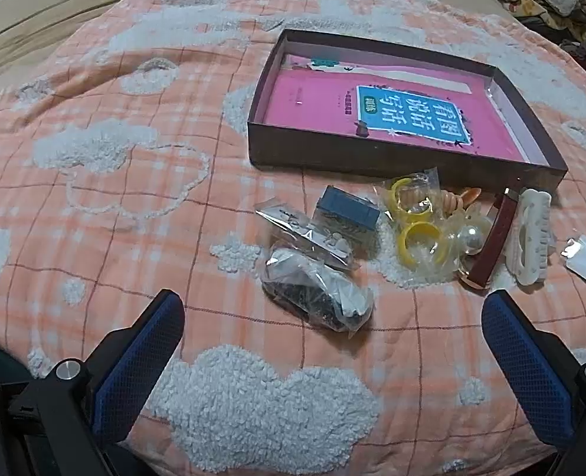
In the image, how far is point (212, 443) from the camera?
0.20 metres

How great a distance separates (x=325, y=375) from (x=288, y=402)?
0.03 m

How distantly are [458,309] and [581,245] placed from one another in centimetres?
15.0

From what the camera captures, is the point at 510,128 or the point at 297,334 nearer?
the point at 297,334

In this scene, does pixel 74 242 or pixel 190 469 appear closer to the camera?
pixel 190 469

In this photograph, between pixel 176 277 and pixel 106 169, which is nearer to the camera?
pixel 176 277

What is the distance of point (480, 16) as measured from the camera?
2.375ft

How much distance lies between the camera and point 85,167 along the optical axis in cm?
28.8

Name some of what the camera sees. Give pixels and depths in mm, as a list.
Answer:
- blanket (95, 198): 271 mm
- box (389, 165): 292 mm

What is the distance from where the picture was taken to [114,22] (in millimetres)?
521

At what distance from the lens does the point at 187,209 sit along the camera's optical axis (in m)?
0.27

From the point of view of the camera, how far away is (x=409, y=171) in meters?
0.29

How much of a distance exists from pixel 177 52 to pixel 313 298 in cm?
35.8

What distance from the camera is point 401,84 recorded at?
410 mm

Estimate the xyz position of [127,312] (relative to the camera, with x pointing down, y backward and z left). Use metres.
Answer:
(0.052, -0.225, 0.112)

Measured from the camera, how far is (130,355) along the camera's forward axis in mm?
82

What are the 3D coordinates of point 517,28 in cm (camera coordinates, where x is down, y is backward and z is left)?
(-51.4, -66.8, -55.5)

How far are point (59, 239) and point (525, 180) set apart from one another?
410 mm
